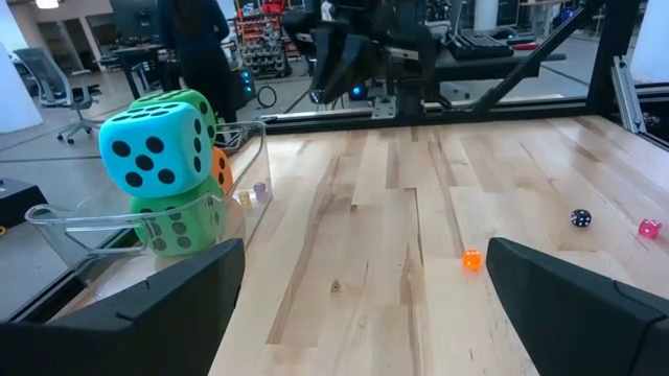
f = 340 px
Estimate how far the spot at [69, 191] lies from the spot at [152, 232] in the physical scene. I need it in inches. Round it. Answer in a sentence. The segment joining the spot at [152, 232] and the spot at [69, 191] has a length of 133 inches.
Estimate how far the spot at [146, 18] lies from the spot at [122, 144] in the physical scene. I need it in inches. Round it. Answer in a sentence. The segment joining the spot at [122, 144] and the spot at [146, 18] has a length of 170 inches.
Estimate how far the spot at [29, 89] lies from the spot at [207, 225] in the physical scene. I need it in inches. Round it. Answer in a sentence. The segment joining the spot at [207, 225] and the spot at [29, 89] has a length of 234 inches.
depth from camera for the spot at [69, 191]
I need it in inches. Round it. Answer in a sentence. From the viewpoint of this photo, the spot at [69, 191] is 115 inches away.
